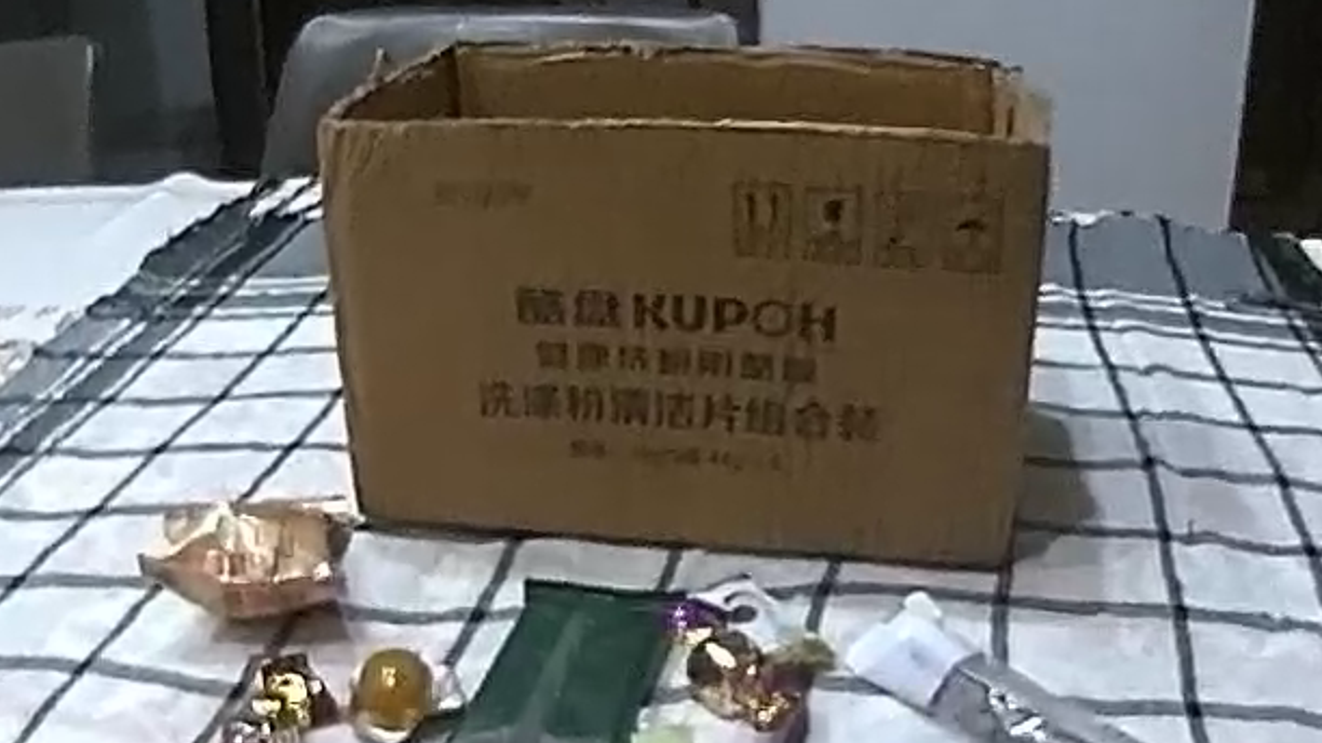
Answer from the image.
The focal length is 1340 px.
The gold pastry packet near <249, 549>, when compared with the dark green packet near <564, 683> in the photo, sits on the left.
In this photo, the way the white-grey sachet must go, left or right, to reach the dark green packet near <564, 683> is left.
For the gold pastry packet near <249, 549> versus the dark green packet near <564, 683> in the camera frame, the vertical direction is up.
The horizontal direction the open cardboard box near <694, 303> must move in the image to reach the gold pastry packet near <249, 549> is left.
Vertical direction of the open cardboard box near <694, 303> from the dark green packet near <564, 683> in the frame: up
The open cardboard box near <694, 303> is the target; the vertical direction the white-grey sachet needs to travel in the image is up.
